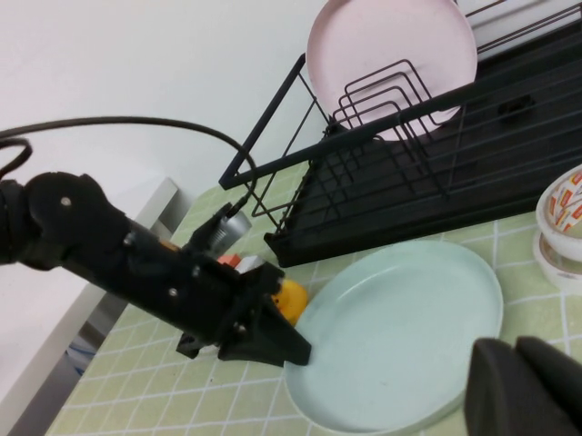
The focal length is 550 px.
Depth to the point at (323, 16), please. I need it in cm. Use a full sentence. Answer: The camera sees the point at (323, 16) at a depth of 60.8 centimeters.
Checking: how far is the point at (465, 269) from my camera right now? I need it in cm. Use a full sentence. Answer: In camera coordinates, the point at (465, 269) has a depth of 46.0 centimeters.
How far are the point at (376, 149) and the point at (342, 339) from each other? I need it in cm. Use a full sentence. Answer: The direct distance between the point at (376, 149) and the point at (342, 339) works out to 26.6 centimeters.
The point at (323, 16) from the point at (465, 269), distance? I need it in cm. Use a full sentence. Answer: The actual distance between the point at (323, 16) and the point at (465, 269) is close to 32.4 centimeters.
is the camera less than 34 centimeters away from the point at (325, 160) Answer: no
